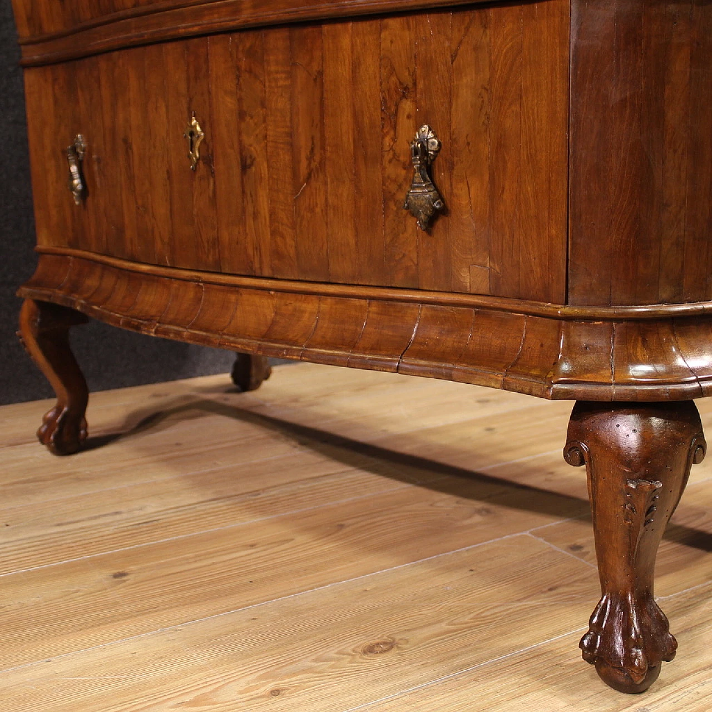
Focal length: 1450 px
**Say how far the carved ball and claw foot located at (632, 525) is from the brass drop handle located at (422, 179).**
37 centimeters

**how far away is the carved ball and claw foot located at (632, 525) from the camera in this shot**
129 centimeters

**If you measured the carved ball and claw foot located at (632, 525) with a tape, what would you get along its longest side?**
26 centimeters

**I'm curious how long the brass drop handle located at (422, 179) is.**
10 centimeters

